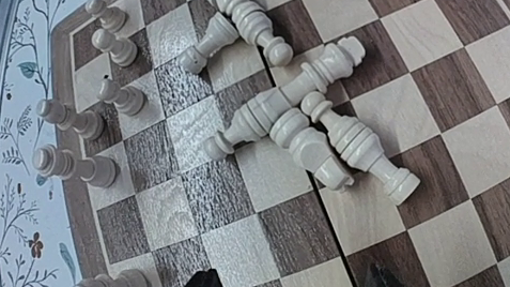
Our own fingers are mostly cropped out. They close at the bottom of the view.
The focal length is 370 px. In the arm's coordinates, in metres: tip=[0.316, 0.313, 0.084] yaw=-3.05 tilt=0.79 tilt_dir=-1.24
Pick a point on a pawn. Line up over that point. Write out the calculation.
Pawn: pixel (121, 48)
Going straight down, the gripper lands at: (319, 262)
Error right in the image ≈ -0.104 m
Error up in the image ≈ 0.108 m
Image right, in the arm's axes = (cos(yaw), sin(yaw)) = (cos(-3.05), sin(-3.05)) = (-0.996, -0.091)
Image up, in the arm's axes = (-sin(yaw), cos(yaw)) = (0.091, -0.996)
Move = error right · image right + error up · image up = -0.104 · (-0.996, -0.091) + 0.108 · (0.091, -0.996) = (0.113, -0.098) m
Target = tip + move = (0.316, 0.313) + (0.113, -0.098) = (0.429, 0.215) m
Length of the move = √(0.113² + (-0.098)²) = 0.150 m
Lined up before moving (within 0.02 m)? 0.150 ≥ 0.02, so no
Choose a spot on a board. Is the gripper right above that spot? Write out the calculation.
Board: pixel (506, 232)
Going straight down, the gripper lands at: (319, 262)
Error right in the image ≈ 0.080 m
Error up in the image ≈ 0.006 m
Image right, in the arm's axes = (cos(yaw), sin(yaw)) = (cos(-3.05), sin(-3.05)) = (-0.996, -0.091)
Image up, in the arm's axes = (-sin(yaw), cos(yaw)) = (0.091, -0.996)
Move = error right · image right + error up · image up = 0.080 · (-0.996, -0.091) + 0.006 · (0.091, -0.996) = (-0.079, -0.013) m
Target = tip + move = (0.316, 0.313) + (-0.079, -0.013) = (0.237, 0.300) m
Length of the move = √((-0.079)² + (-0.013)²) = 0.080 m
Lined up (within 0.02 m)? 0.080 ≥ 0.02, so no
